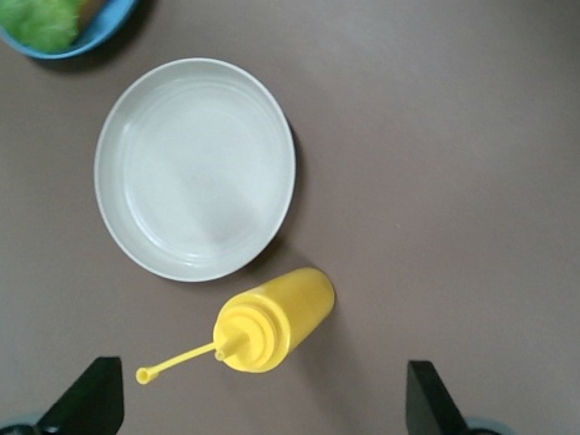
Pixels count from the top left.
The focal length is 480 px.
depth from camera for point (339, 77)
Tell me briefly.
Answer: Point (339, 77) sits 41.1 cm from the camera.
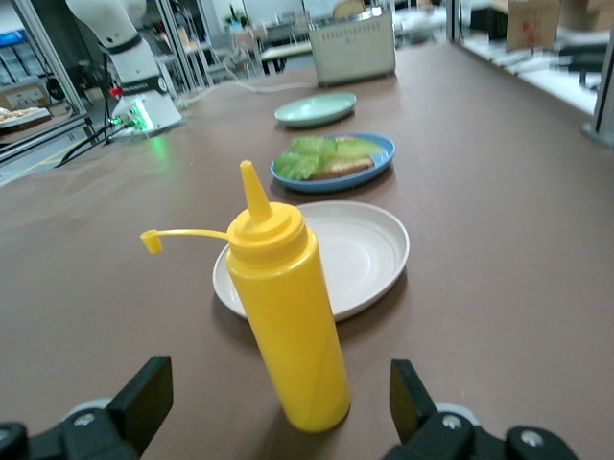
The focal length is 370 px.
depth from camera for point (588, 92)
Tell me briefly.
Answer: Point (588, 92) sits 68.4 cm from the camera.
